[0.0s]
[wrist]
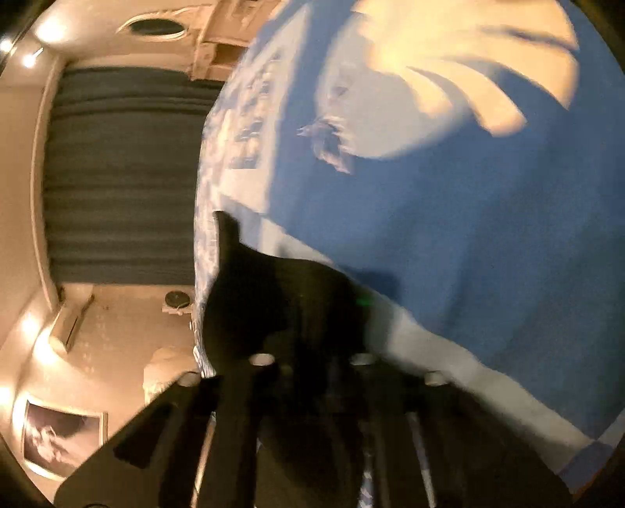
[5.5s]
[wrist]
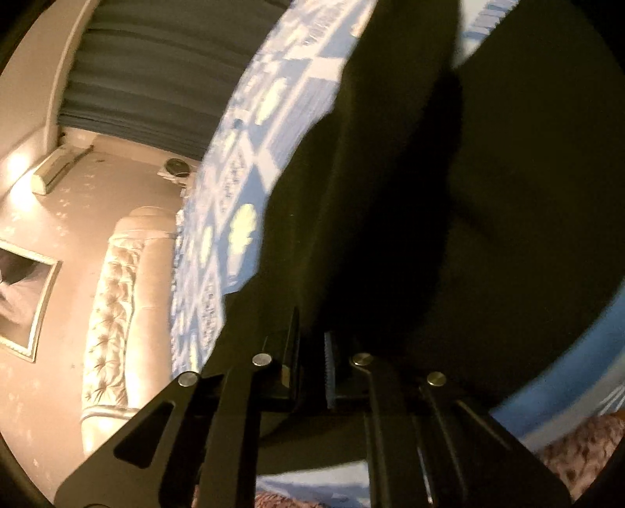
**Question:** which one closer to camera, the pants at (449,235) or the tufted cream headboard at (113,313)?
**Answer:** the pants

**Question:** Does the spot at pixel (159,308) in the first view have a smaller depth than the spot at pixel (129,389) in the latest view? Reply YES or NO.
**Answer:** NO

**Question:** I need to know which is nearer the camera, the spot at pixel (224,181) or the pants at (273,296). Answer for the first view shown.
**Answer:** the pants at (273,296)

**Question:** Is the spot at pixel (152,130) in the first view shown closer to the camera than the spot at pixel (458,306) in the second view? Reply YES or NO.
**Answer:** NO

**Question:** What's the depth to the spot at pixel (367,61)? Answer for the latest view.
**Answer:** approx. 0.4 ft

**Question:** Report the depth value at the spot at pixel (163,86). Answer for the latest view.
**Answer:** approx. 6.1 ft

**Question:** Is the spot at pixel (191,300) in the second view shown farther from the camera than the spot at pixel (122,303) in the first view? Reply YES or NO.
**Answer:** NO

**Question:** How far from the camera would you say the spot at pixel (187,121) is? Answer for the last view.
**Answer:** approx. 7.6 ft

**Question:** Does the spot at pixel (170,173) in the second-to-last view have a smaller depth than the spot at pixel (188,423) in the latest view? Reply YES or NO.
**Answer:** NO

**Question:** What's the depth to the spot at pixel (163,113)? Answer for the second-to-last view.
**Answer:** approx. 6.8 ft

